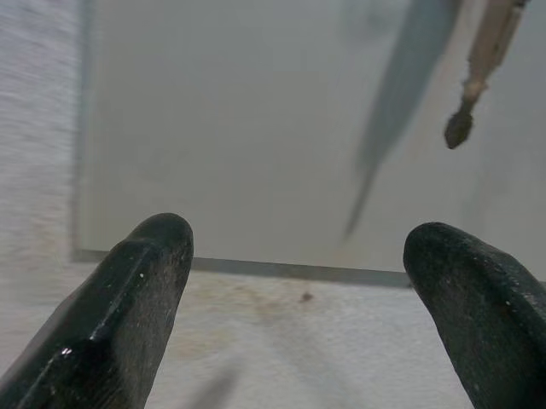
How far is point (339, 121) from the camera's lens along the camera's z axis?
0.118 metres

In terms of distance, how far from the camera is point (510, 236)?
157mm

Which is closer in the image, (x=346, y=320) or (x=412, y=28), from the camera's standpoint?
(x=412, y=28)

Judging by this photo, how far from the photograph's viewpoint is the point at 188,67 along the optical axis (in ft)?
0.332

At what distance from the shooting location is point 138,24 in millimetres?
95

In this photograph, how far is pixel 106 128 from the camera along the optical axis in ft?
0.342

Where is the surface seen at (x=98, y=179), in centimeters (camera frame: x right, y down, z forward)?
(-5.7, -0.9, 11.0)

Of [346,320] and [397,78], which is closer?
[397,78]

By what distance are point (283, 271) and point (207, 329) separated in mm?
43

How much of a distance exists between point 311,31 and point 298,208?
60 millimetres

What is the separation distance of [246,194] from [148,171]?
0.110 feet

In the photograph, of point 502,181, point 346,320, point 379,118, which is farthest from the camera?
point 346,320

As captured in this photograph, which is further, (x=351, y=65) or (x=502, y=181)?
(x=502, y=181)

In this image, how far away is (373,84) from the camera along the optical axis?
0.377 ft

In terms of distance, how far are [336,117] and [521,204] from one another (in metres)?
0.096

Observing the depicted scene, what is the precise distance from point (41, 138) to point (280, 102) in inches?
2.88

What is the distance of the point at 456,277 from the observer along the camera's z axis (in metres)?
0.078

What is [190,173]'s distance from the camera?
11.5cm

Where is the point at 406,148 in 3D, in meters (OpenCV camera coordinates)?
(0.047, -0.021, 0.127)

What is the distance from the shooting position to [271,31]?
0.102 metres

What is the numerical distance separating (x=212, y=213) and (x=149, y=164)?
27mm

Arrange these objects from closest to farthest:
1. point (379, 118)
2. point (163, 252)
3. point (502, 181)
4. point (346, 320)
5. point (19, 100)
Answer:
point (163, 252), point (19, 100), point (379, 118), point (502, 181), point (346, 320)

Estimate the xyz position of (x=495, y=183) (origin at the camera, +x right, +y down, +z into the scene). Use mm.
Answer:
(89, -9, 140)
